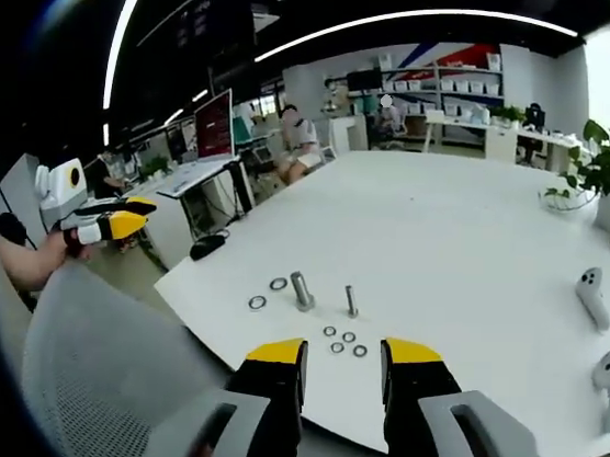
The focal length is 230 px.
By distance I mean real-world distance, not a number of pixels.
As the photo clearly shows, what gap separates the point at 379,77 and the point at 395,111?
1119 mm

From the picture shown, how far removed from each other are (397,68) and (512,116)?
3.76m

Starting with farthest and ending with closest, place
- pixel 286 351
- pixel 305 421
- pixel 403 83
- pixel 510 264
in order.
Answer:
pixel 403 83
pixel 510 264
pixel 305 421
pixel 286 351

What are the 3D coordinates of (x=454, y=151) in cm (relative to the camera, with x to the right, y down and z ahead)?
(287.7, -156.5, 368.6)

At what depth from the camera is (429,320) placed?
279 mm

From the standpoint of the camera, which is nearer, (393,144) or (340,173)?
(340,173)

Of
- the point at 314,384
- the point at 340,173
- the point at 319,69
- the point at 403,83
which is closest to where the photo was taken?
the point at 314,384

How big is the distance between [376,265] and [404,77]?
625.6 cm

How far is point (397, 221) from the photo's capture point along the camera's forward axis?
0.53m

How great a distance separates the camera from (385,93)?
5.00 meters

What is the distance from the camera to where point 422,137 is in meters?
4.58

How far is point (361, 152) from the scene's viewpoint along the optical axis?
4.034 ft

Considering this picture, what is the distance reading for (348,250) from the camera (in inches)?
18.60

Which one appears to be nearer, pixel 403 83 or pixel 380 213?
pixel 380 213

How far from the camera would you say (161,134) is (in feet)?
14.23

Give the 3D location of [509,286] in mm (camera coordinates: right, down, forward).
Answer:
(344, 96, 270)

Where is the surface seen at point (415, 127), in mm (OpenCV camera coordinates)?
(2522, -2434, 4664)

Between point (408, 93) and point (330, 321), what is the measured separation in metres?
6.20

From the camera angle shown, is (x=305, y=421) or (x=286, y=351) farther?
(x=305, y=421)

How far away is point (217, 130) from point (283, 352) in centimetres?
88.3

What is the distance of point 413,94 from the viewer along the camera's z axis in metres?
4.67

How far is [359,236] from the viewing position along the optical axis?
51.1 cm

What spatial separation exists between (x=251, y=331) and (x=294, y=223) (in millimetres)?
349
